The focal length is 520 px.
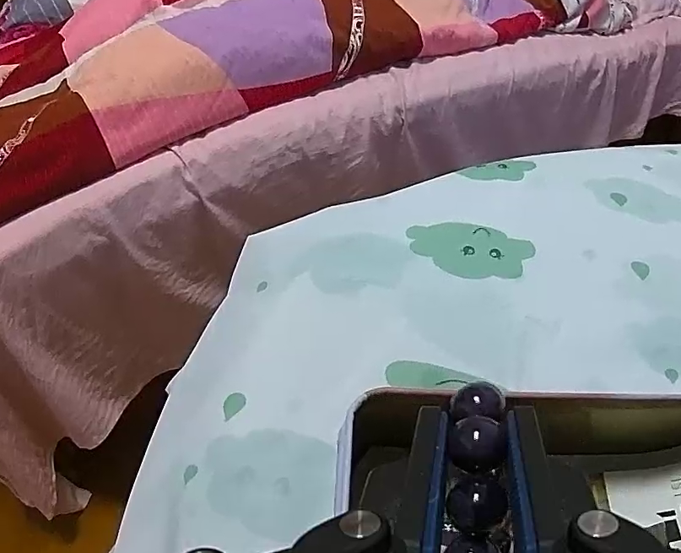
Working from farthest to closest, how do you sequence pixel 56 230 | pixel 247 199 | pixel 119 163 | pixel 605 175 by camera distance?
pixel 247 199 → pixel 119 163 → pixel 56 230 → pixel 605 175

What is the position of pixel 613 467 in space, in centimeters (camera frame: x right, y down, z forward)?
(10.3, 7.5, 17.2)

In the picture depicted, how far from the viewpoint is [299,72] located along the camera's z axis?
74.1cm

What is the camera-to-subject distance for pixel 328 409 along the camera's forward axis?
0.202 meters

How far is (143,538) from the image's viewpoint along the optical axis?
0.601 ft

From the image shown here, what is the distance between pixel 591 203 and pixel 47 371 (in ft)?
2.251

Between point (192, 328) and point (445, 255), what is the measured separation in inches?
22.33

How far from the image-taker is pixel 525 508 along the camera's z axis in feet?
0.256

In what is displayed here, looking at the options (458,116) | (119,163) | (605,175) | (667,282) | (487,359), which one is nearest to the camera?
(487,359)

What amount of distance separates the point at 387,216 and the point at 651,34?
4.242 feet

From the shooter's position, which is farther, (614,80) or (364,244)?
(614,80)

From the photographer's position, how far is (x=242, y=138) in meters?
0.693

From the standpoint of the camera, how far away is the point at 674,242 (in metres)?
0.262

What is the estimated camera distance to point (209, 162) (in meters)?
0.671

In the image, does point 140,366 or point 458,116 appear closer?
point 140,366

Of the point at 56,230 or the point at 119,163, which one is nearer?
the point at 56,230

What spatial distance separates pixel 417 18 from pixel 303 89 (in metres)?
0.276

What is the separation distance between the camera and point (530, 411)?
10.7 centimetres

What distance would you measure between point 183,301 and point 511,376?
0.594m

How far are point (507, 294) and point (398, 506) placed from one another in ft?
0.573

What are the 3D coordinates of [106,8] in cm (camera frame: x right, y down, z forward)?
(-45.9, -47.7, 79.6)

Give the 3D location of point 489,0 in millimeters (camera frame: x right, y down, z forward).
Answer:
(289, -599, 973)

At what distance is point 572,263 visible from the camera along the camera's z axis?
0.834 ft
